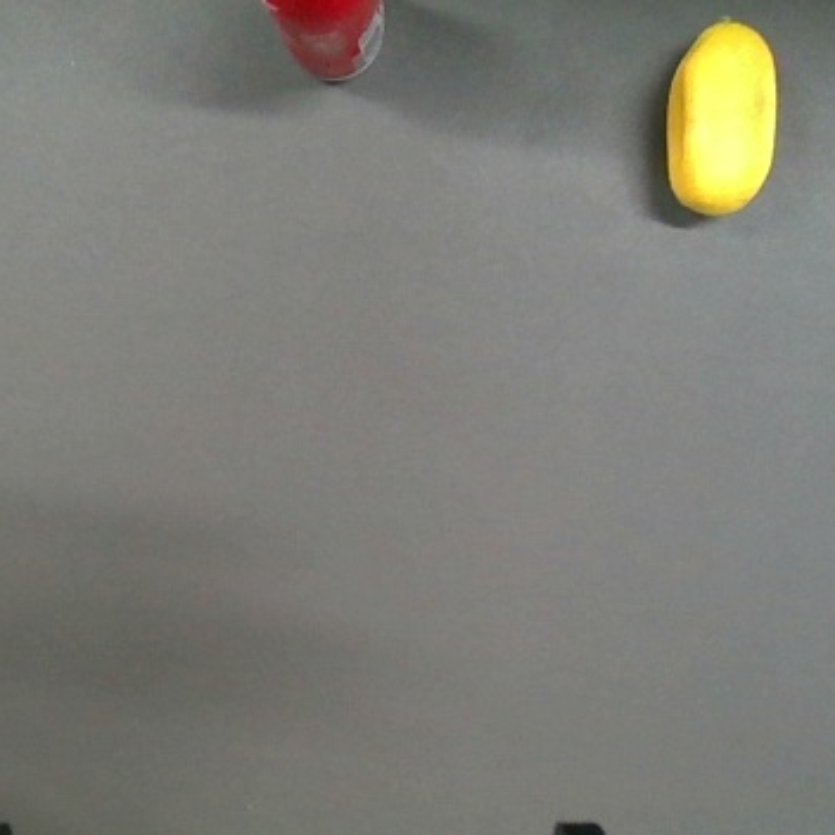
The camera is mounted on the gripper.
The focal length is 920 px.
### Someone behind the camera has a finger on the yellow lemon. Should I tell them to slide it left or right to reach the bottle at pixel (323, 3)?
left

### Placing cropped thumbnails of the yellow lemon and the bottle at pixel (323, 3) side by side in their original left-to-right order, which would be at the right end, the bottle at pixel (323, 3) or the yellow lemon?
the yellow lemon

